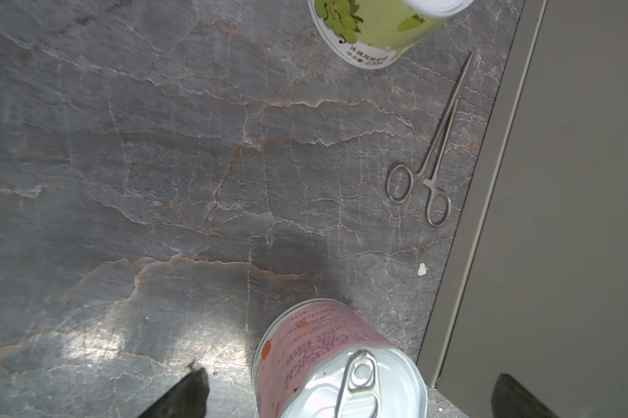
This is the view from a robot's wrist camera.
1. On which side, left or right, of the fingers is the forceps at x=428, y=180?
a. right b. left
a
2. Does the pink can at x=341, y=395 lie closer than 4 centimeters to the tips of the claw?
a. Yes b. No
a
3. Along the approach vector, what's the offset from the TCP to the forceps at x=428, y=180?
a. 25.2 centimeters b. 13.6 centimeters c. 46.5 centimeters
b
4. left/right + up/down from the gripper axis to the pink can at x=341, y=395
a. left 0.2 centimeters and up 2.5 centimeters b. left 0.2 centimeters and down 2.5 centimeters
b
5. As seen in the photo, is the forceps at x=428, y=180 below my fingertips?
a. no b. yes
a
